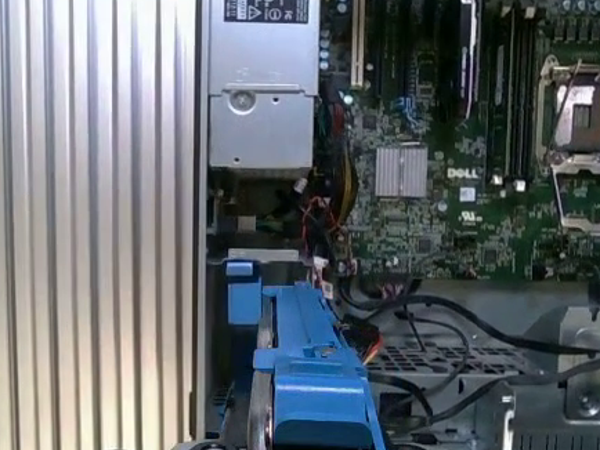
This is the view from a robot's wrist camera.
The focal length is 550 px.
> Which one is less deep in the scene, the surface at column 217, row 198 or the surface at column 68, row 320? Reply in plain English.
Between the surface at column 217, row 198 and the surface at column 68, row 320, the one closer to the camera is the surface at column 217, row 198.
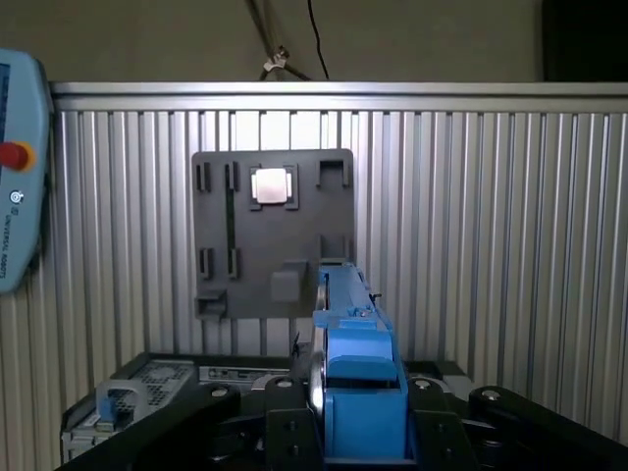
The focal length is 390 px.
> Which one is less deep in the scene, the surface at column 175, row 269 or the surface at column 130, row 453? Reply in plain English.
Between the surface at column 175, row 269 and the surface at column 130, row 453, the one closer to the camera is the surface at column 130, row 453.
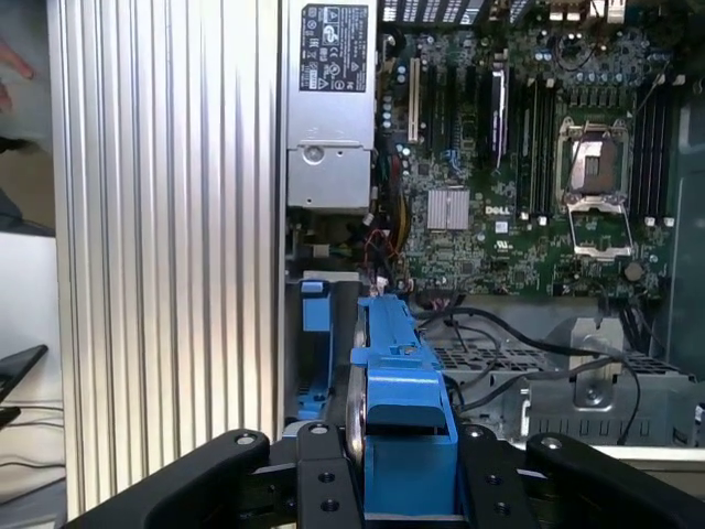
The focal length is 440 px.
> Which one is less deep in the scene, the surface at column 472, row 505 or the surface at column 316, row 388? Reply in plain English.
Between the surface at column 472, row 505 and the surface at column 316, row 388, the one closer to the camera is the surface at column 472, row 505.
